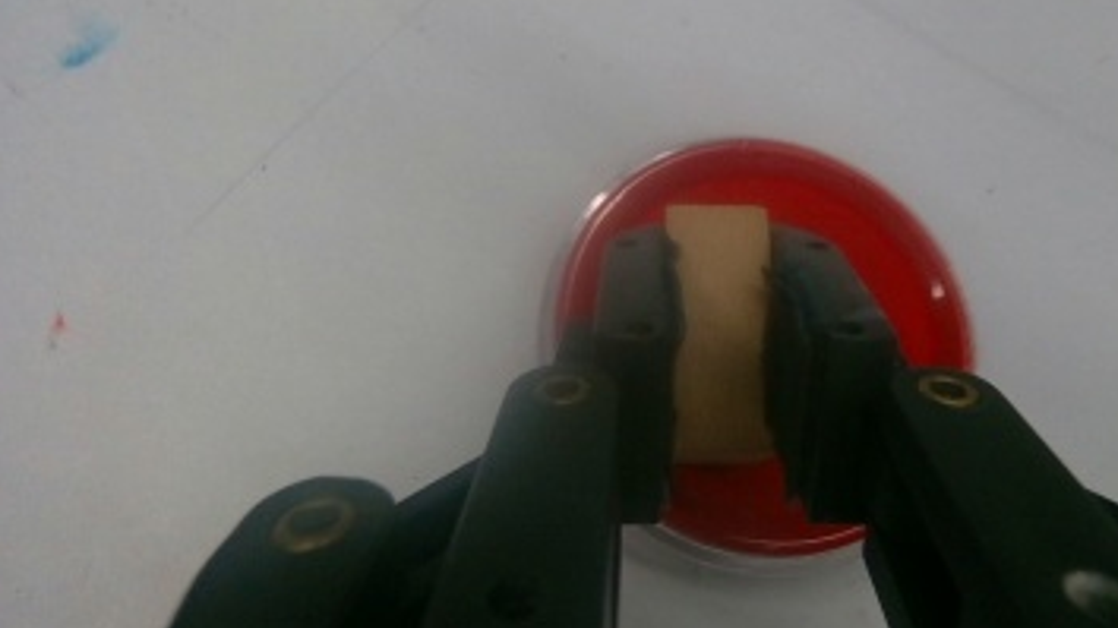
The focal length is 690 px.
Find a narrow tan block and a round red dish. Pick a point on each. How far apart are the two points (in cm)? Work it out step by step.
Narrow tan block: at (721, 235), depth ≈ 9.7 cm
Round red dish: at (731, 512), depth ≈ 10.4 cm
Difference in the image plane ≈ 4.2 cm
Depth difference = 10.4 - 9.7 = 0.7 cm
Distance = √(difference in the image plane² + depth difference²) = √(4.2² + 0.7²) = 4.3 cm
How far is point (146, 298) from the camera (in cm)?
12.6
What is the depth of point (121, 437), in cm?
11.8
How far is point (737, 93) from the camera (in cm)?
15.8
